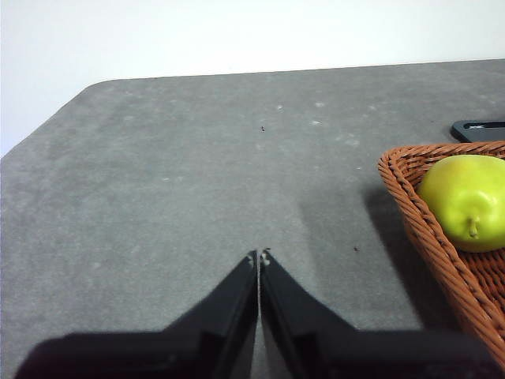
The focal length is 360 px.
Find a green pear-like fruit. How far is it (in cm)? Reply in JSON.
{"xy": [461, 189], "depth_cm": 23.6}
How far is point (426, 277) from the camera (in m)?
0.272
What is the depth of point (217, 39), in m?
0.701
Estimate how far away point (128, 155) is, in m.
0.458
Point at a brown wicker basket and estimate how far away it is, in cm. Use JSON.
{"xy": [470, 278], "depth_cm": 18.8}
